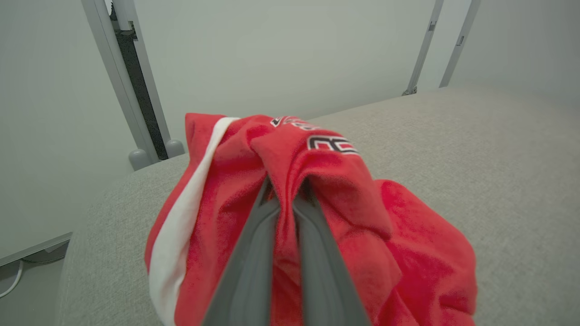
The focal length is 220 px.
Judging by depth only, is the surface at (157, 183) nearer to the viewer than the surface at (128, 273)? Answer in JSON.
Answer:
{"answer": false}
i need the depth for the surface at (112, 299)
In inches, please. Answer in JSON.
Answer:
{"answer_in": 6.1}
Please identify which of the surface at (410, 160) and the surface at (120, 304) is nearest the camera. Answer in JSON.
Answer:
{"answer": "surface at (120, 304)"}
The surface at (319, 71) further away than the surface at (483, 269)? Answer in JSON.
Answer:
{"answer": true}
